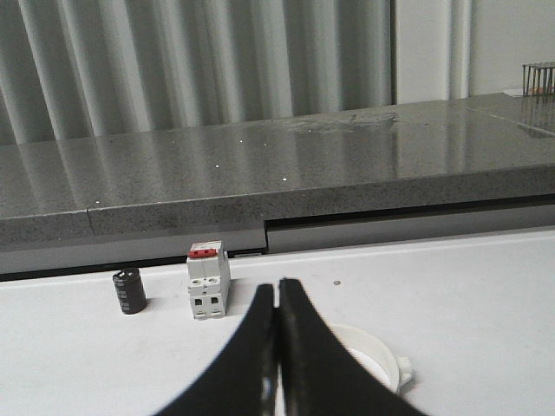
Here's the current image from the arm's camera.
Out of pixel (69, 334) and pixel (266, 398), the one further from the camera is pixel (69, 334).
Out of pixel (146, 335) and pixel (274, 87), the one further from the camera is pixel (274, 87).
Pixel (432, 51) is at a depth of 106.3 centimeters.
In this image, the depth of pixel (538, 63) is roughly 109.2 centimeters.
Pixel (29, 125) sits 109.1 centimeters from the camera.
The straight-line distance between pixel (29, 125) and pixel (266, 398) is 121.8 centimeters.
